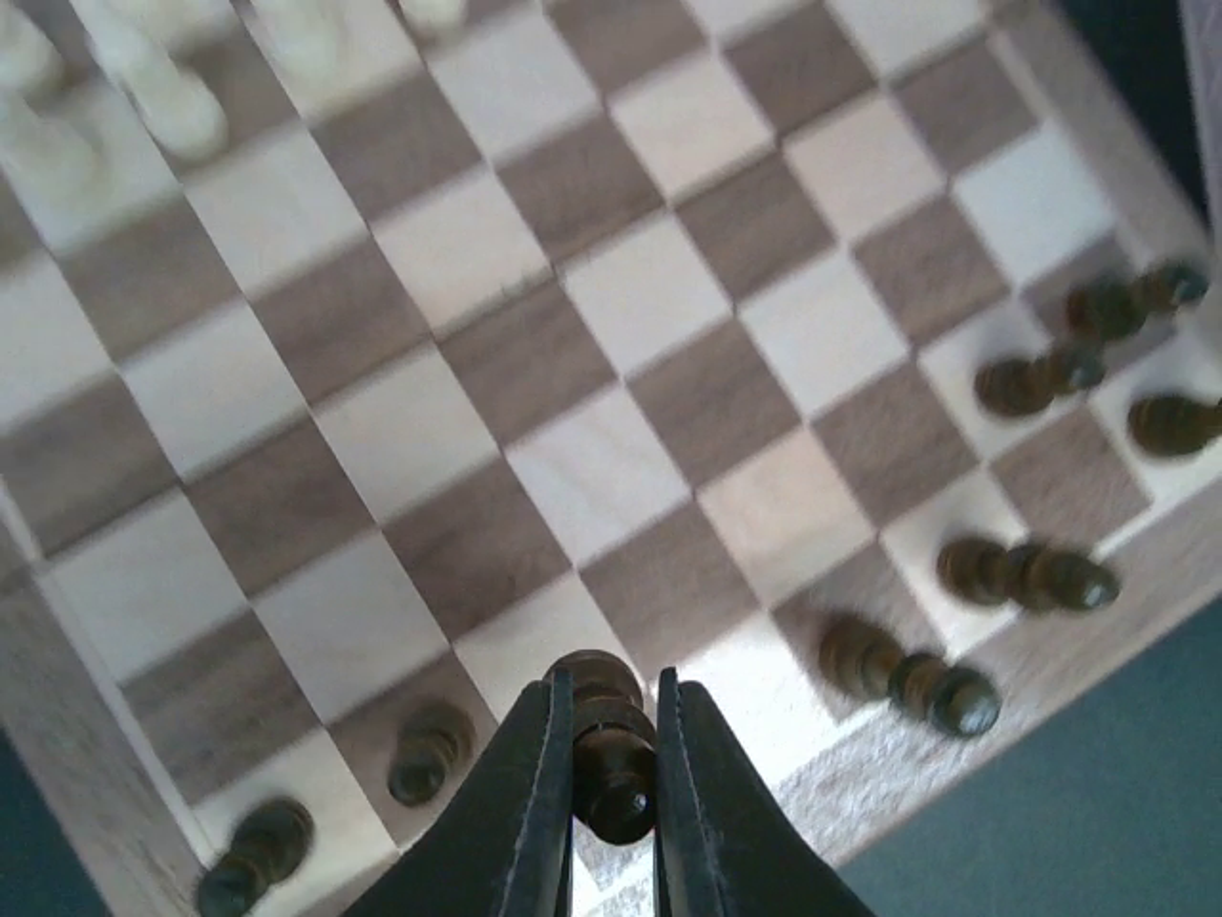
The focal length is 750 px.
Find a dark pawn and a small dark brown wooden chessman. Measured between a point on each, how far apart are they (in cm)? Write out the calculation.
Dark pawn: pixel (1169, 425), depth ≈ 16.6 cm
Small dark brown wooden chessman: pixel (863, 660), depth ≈ 14.9 cm
Difference in the image plane ≈ 8.8 cm
Depth difference = 16.6 − 14.9 = 1.7 cm
Straight-line distance = √(difference in the image plane² + depth difference²) = √(8.8² + 1.7²) = 9.0 cm
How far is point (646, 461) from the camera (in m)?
0.16
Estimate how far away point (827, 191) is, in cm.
17.3
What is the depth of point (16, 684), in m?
0.15
